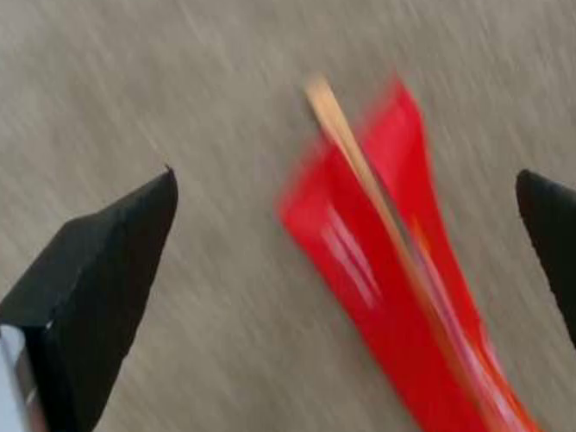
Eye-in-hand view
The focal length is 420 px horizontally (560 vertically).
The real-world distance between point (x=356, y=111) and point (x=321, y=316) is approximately 8.0 centimeters.
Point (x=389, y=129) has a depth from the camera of 20.4 centimeters.
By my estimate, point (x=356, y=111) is 21.2 centimeters from the camera.
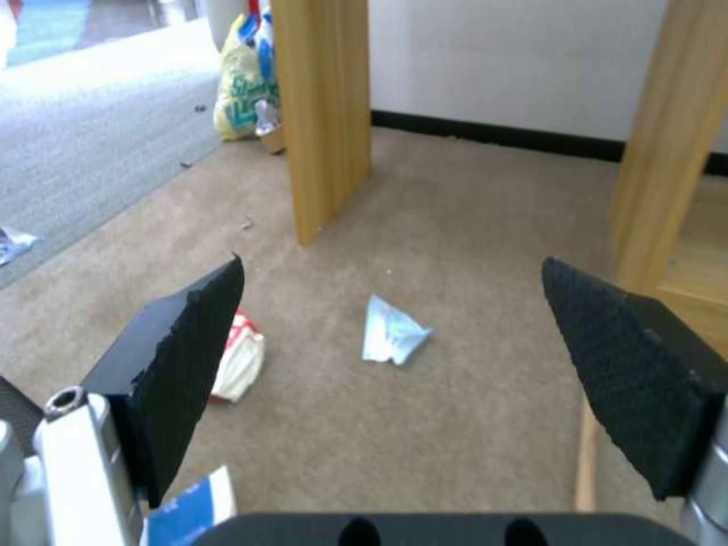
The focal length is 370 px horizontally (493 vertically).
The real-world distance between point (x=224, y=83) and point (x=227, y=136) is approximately 13.6 centimeters.
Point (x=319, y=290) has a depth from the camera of 75.9 centimeters.
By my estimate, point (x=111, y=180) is 118.0 centimeters from the camera.
